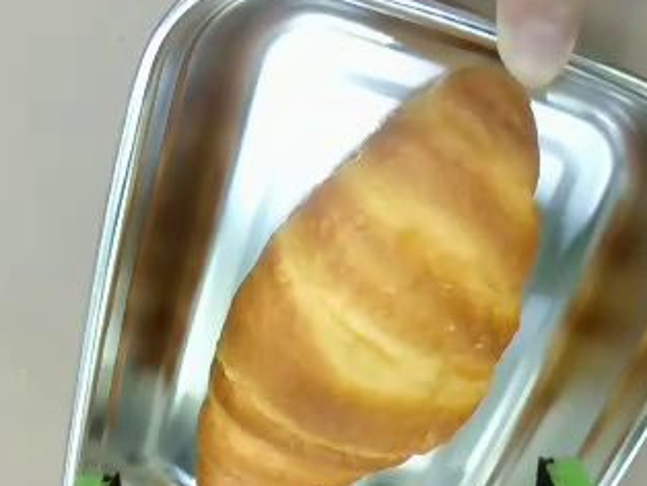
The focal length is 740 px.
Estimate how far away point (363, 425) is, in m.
0.173
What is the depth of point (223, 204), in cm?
20.3
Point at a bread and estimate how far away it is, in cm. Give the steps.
Position in the image: (376, 311)
Edge pixels: (275, 236), (489, 379)
Span in pixels = √((489 − 275)² + (379 − 236)²) = 257 px
Physical span ≈ 6.1 cm
Distance from the camera = focal length × physical span / span in pixels = 740 × 6.1 / 257 = 17.6 cm
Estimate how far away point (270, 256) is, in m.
0.173
